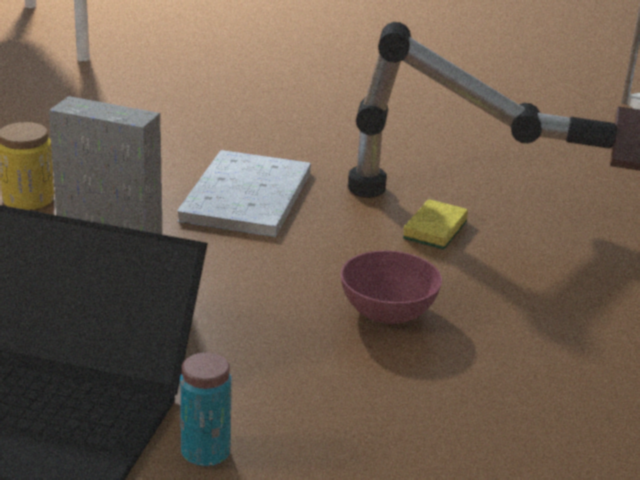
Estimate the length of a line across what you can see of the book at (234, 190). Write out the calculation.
Actual span: about 17.6 cm
Opposite edges: (195, 185), (295, 200)
Apparent span = sqrt((295 - 195)^2 + (200 - 185)^2) = 101 px
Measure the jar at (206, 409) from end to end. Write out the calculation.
Actual span: about 13.8 cm
Opposite edges: (206, 353), (206, 465)
Apparent span = 465 - 353 = 112 px
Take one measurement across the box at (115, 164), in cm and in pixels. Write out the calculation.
Actual span: about 16.8 cm
Opposite edges: (53, 166), (160, 164)
Apparent span = sqrt((160 - 53)^2 + (166 - 164)^2) = 107 px
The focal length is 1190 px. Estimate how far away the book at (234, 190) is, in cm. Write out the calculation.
Depth = focal length * actual span / apparent span = 1190 * 17.6 / 101 = 207.4 cm
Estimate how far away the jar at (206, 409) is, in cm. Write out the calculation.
Depth = focal length * actual span / apparent span = 1190 * 13.8 / 112 = 146.6 cm
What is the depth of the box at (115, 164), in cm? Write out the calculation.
Depth = focal length * actual span / apparent span = 1190 * 16.8 / 107 = 186.8 cm
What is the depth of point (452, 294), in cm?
181.4
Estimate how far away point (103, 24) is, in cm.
278.5
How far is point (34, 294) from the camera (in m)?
1.597
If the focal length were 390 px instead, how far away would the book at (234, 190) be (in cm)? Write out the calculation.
Depth = focal length * actual span / apparent span = 390 * 17.6 / 101 = 68.0 cm
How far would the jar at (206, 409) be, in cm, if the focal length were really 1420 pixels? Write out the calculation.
Depth = focal length * actual span / apparent span = 1420 * 13.8 / 112 = 175.0 cm
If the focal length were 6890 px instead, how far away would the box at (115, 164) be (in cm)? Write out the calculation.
Depth = focal length * actual span / apparent span = 6890 * 16.8 / 107 = 1081.8 cm
